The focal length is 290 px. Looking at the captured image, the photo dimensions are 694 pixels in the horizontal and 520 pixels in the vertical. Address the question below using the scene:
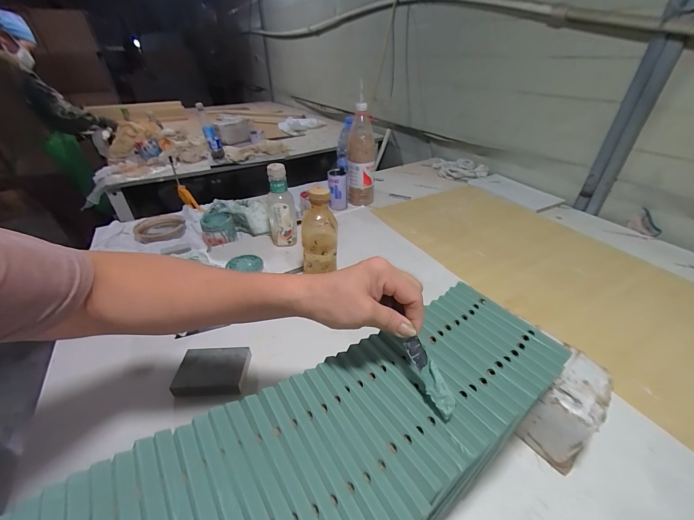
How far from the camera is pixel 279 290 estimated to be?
0.899 feet

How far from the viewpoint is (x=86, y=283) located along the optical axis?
0.262 meters

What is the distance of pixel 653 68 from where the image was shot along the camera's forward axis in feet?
2.270

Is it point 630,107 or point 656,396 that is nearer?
point 656,396

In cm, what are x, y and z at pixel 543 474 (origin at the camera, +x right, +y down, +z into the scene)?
(23.8, 26.0, 35.7)

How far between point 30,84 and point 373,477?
221.6 centimetres

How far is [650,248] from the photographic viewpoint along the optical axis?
0.761 metres

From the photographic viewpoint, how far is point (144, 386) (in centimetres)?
45.8

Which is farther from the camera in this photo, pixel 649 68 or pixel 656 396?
pixel 649 68

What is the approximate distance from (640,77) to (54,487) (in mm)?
1224

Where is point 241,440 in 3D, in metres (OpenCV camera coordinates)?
(-0.091, 0.155, 0.253)

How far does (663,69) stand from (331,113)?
1.986 metres

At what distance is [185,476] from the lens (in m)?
0.233

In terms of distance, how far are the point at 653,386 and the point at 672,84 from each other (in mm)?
713

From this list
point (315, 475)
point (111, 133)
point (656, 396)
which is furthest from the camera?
point (111, 133)

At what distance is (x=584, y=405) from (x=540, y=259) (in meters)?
0.462

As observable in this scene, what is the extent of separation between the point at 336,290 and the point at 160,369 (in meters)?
0.394

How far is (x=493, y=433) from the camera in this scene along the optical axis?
253 mm

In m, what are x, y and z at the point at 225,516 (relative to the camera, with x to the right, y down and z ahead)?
(-0.088, 0.186, 0.214)

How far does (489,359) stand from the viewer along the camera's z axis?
1.031 feet

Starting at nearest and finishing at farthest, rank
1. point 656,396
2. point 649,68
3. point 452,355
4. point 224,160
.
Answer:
1. point 452,355
2. point 656,396
3. point 649,68
4. point 224,160

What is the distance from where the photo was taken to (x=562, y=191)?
38.12 inches

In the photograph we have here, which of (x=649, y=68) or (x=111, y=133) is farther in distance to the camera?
(x=111, y=133)
